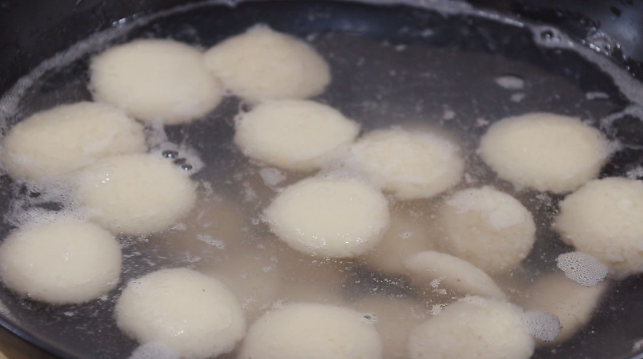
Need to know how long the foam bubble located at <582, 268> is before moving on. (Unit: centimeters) Approximately 1.5 cm.
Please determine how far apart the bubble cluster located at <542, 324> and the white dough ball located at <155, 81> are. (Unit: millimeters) Approximately 149 mm.
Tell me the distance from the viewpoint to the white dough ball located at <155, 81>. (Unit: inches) Approximately 14.5 in.
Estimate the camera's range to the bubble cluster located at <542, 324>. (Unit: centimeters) Approximately 30.4 cm.
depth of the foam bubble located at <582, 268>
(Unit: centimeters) Approximately 32.1 cm.
